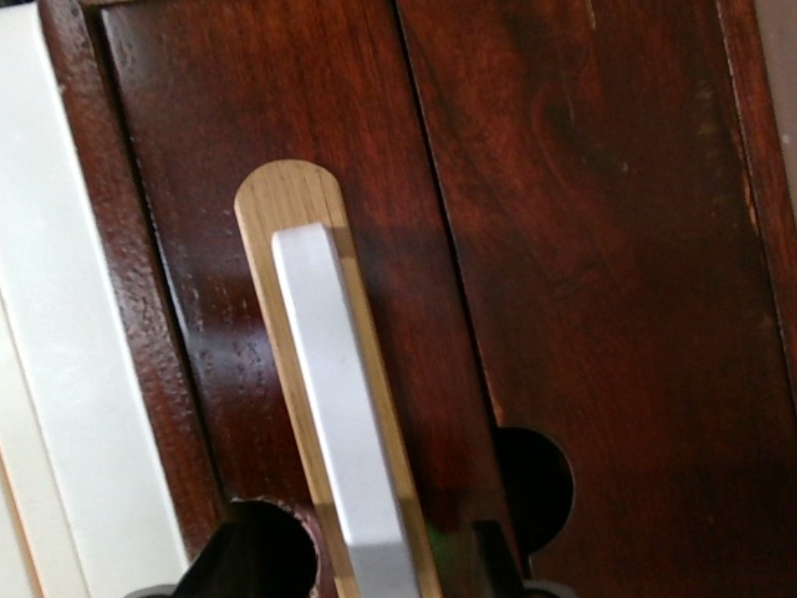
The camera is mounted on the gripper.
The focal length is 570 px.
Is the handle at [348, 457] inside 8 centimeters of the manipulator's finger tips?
yep
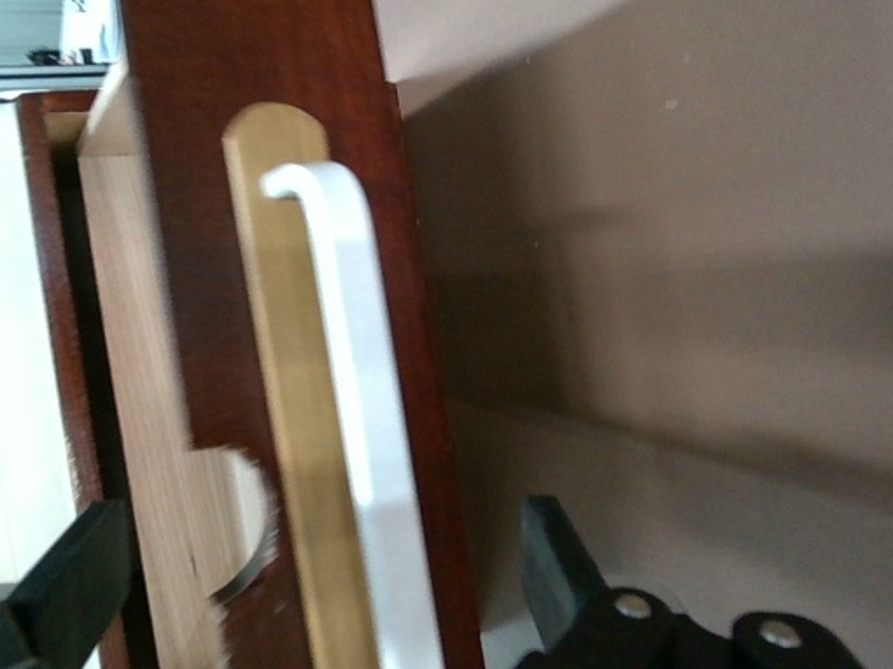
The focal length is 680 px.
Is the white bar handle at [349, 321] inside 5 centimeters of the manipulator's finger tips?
yep
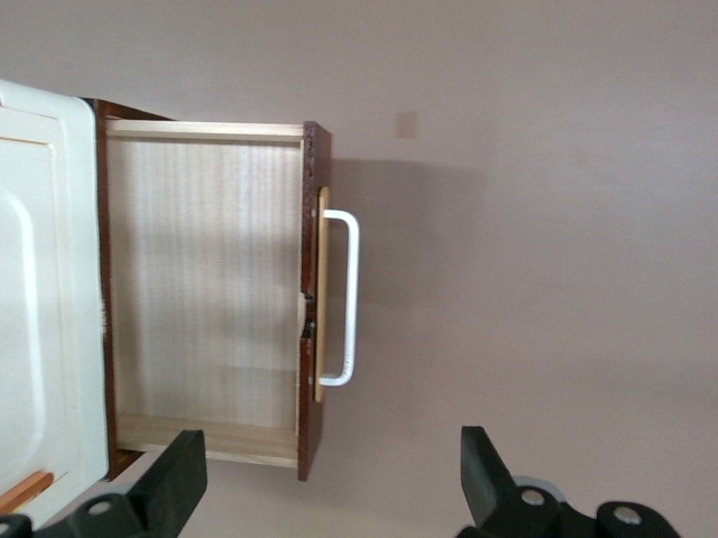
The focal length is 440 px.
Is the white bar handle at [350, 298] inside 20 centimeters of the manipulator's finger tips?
nope
